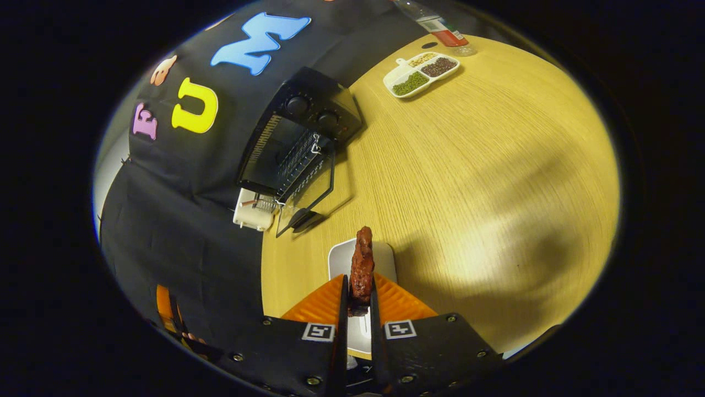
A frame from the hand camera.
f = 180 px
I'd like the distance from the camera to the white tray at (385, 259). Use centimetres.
17.6 cm.
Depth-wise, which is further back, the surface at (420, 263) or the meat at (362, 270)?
It's the surface at (420, 263).
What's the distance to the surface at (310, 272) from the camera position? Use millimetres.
The surface at (310, 272) sits about 322 mm away.
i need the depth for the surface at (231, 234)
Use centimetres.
106.4 cm from the camera.
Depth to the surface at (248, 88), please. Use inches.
Estimated at 17.6 in.
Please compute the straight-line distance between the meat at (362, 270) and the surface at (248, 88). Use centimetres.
They're about 75.8 cm apart.
